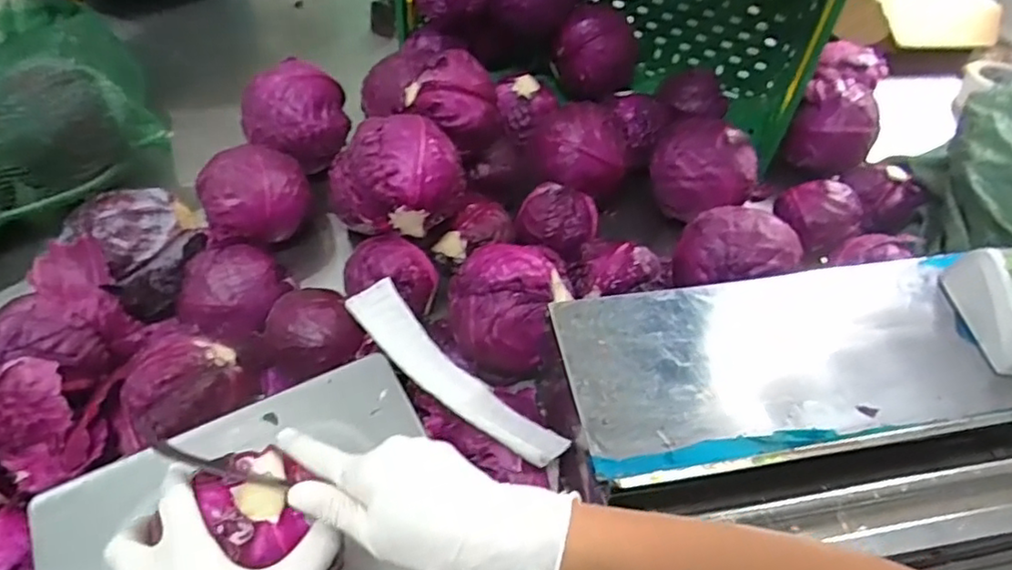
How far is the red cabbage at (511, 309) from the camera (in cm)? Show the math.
Opposite edges: (505, 243), (505, 377)
True span: about 14.3 cm
Span in the image = 377 - 243 = 134 px
Focal length: about 630 px
Depth = focal length * true span / span in the image = 630 * 14.3 / 134 = 67.2 cm
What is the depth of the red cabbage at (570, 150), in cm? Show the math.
Opposite edges: (526, 150), (626, 150)
True span: about 13.0 cm
Span in the image = 626 - 526 = 100 px
Depth = focal length * true span / span in the image = 630 * 13.0 / 100 = 81.9 cm
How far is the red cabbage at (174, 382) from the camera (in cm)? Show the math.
Opposite edges: (119, 393), (255, 393)
True span: about 13.3 cm
Span in the image = 255 - 119 = 136 px
Depth = focal length * true span / span in the image = 630 * 13.3 / 136 = 61.6 cm
